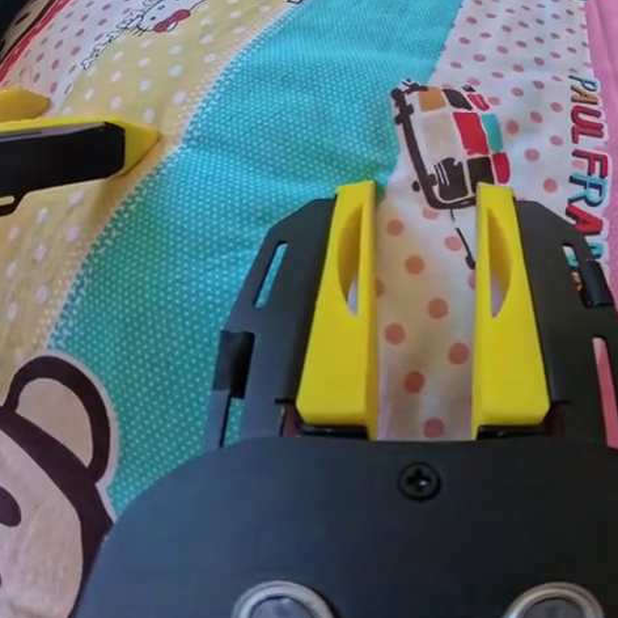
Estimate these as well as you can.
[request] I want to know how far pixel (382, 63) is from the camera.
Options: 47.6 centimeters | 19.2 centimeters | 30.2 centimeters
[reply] 19.2 centimeters
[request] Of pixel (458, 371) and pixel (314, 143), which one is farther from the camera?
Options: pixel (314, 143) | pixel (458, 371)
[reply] pixel (314, 143)
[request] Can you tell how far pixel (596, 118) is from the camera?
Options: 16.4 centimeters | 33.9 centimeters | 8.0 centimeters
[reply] 16.4 centimeters
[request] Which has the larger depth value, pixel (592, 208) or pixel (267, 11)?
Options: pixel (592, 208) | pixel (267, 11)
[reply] pixel (267, 11)
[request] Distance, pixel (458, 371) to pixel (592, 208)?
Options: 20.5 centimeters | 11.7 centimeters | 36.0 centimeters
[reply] 11.7 centimeters
